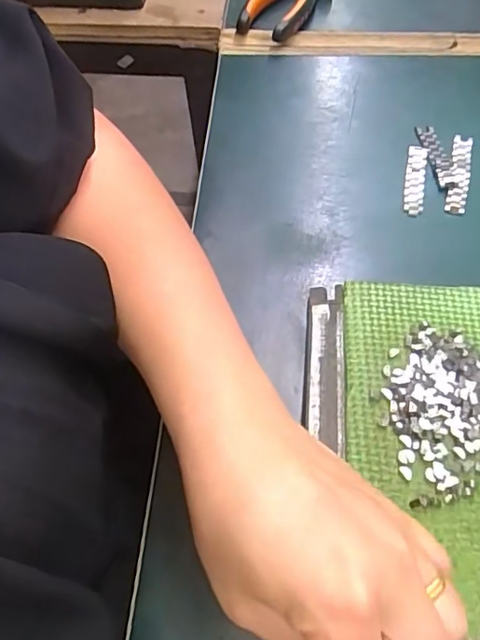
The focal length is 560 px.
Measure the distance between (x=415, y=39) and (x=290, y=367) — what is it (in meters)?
0.34

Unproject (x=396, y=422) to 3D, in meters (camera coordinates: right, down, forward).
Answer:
(0.079, 0.051, 0.289)

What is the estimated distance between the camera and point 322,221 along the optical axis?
0.37 m

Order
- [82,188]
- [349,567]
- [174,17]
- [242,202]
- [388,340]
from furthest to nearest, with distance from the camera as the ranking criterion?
[174,17], [242,202], [388,340], [82,188], [349,567]

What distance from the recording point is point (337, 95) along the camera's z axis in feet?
1.44

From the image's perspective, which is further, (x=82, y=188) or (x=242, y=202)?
(x=242, y=202)

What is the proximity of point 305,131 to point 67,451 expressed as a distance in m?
0.30

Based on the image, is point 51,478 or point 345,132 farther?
point 345,132

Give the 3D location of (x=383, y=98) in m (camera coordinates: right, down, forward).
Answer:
(0.114, -0.178, 0.431)

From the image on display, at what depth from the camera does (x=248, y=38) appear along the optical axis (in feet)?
1.57

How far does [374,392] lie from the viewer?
0.30m

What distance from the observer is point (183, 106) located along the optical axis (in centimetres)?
58.4

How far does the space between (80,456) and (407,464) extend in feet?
0.52

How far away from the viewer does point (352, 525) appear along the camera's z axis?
19.7cm

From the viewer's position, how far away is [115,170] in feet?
0.94

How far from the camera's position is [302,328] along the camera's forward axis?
0.33 m

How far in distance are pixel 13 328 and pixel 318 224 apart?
223 mm

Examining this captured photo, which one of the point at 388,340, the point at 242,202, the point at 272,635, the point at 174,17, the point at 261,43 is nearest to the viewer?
the point at 272,635

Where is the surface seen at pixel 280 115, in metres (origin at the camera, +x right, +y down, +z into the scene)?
(0.032, -0.163, 0.429)

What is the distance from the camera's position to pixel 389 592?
19.0cm

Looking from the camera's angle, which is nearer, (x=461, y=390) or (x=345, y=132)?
(x=461, y=390)

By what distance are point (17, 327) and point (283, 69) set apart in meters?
0.36

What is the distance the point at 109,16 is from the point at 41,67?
336 millimetres
